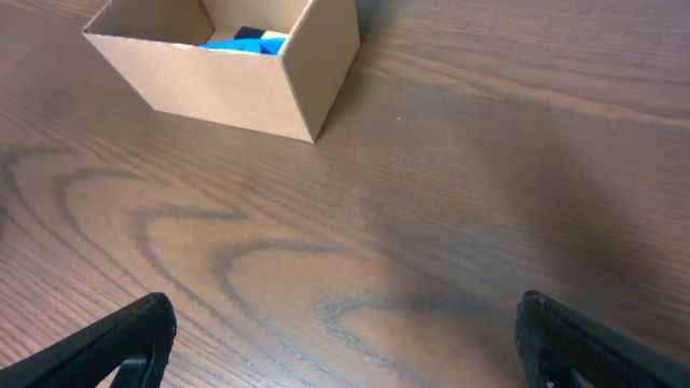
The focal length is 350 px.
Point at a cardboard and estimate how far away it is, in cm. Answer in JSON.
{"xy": [260, 92], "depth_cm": 27.7}
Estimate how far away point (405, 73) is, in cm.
34.3
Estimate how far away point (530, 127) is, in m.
0.292
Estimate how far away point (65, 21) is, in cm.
49.0
